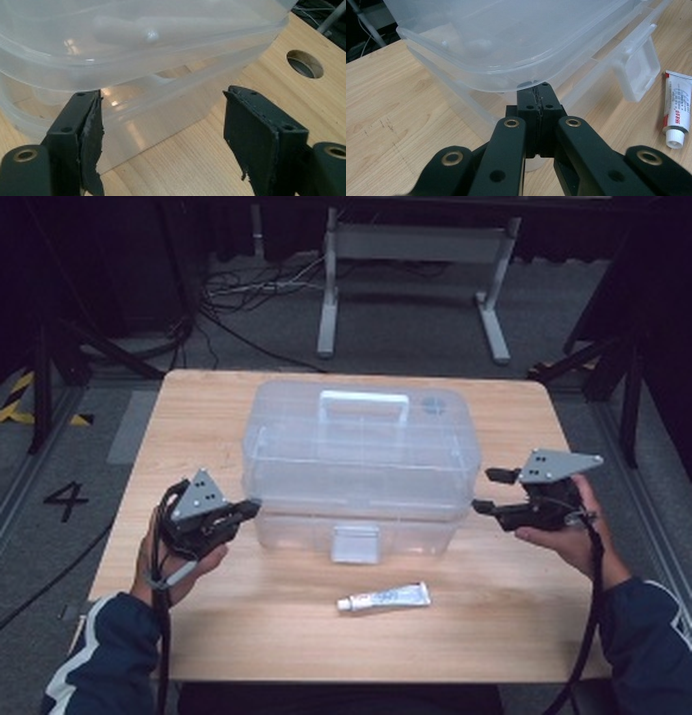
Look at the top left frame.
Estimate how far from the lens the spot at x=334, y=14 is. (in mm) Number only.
1469

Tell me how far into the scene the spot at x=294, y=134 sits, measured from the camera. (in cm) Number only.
7.3

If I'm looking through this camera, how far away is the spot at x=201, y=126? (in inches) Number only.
9.9

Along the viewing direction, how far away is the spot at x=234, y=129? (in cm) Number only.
9.7

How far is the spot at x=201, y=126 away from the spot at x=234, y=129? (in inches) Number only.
6.1

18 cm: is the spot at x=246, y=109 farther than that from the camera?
Nope

